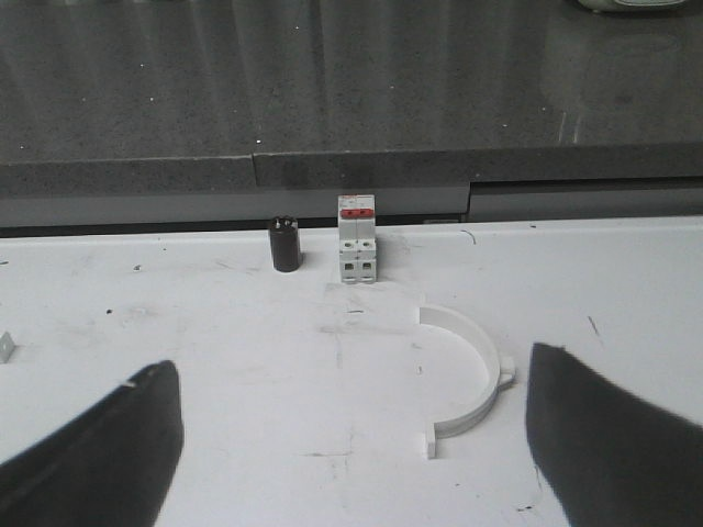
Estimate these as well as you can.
The separation between the fingertips and the dark cylinder at pixel (283, 238) measures 410 millimeters.
